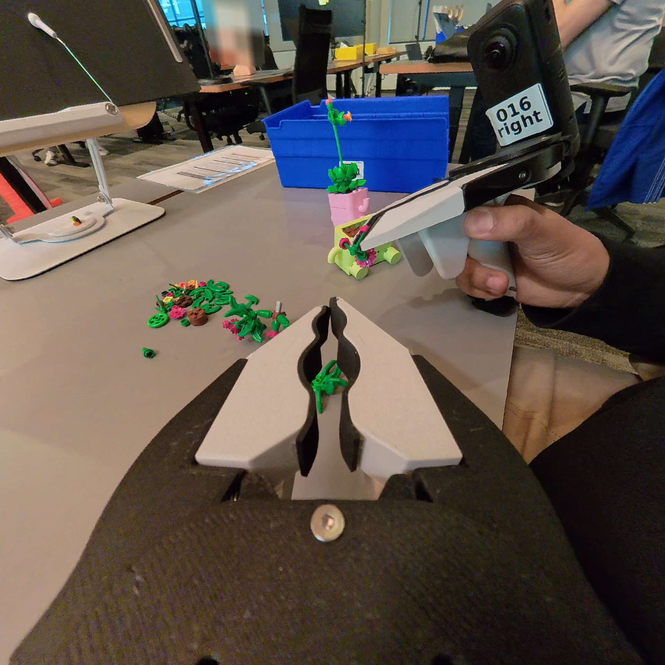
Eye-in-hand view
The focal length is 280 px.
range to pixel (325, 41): 184.9 cm
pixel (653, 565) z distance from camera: 11.2 cm
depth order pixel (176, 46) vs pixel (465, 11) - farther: pixel (465, 11)
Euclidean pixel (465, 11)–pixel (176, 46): 646.2 cm
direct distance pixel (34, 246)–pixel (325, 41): 234.9 cm
